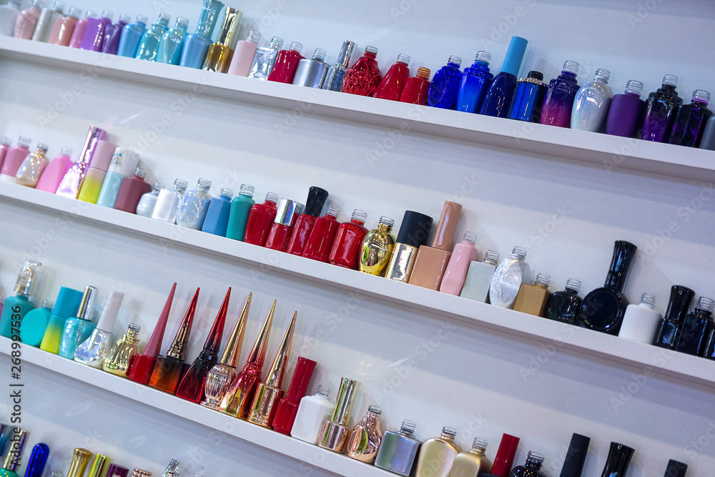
how far away is the pink bottle at pixel (459, 264) from the black glossy bottle at pixel (610, 294) ~5.9 inches
Report the depth value at the pink bottle at pixel (459, 264). ~38.0 inches
In this picture, how far from the camera is the purple bottle at pixel (560, 96)? ~37.7 inches
